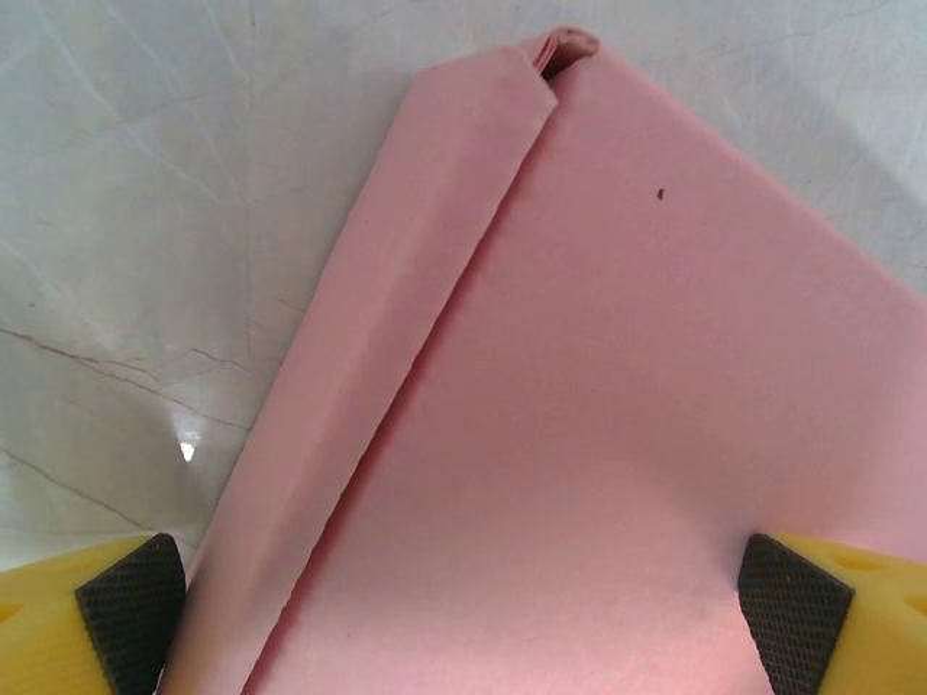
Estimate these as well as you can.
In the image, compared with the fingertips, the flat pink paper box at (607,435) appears higher.
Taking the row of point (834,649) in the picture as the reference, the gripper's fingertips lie above it.
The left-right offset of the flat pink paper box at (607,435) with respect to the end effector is 1.9 cm right.
